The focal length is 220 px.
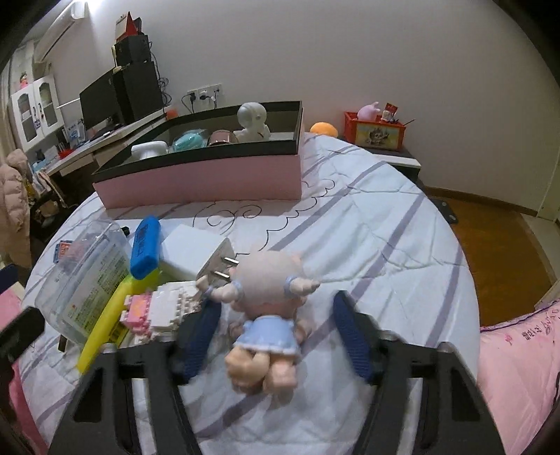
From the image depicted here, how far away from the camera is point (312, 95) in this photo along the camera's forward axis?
1037mm

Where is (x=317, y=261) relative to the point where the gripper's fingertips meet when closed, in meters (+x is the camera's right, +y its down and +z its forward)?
(0.027, -0.022, 0.014)

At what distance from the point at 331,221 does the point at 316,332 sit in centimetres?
9.2

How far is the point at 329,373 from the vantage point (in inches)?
3.58

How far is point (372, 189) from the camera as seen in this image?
0.649ft

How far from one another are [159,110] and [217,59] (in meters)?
0.470

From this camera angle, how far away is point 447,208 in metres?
1.194

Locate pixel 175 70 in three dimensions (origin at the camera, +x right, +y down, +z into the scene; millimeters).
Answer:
(-636, -1077, 943)

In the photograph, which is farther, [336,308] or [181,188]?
[181,188]

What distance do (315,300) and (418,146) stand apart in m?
1.519

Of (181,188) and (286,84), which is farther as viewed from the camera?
(286,84)

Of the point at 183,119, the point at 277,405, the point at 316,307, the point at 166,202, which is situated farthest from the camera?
the point at 183,119

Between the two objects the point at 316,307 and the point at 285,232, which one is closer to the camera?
the point at 316,307

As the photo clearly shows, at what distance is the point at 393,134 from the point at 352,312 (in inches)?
47.06

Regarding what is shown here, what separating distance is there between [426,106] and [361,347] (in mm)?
1527

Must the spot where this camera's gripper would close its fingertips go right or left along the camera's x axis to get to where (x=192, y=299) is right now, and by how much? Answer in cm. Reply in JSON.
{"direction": "left", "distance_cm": 4.8}

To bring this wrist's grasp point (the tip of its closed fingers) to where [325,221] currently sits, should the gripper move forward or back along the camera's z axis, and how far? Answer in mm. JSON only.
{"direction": "forward", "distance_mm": 42}

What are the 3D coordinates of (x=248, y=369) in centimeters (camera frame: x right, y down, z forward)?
(-1.0, 4.9, 7.1)

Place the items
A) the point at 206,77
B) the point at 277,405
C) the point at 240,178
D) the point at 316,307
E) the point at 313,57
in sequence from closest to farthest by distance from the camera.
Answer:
the point at 277,405
the point at 316,307
the point at 240,178
the point at 313,57
the point at 206,77

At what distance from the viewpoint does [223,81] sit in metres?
1.011

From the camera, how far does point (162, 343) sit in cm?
6.8

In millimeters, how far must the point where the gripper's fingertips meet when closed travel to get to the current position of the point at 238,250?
50

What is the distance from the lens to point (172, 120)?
1.172 ft

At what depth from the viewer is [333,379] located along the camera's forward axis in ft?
0.291

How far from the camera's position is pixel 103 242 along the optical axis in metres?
0.113

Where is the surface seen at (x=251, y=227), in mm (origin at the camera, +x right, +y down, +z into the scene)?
(-20, -10, 176)

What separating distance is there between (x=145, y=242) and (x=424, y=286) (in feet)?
0.638
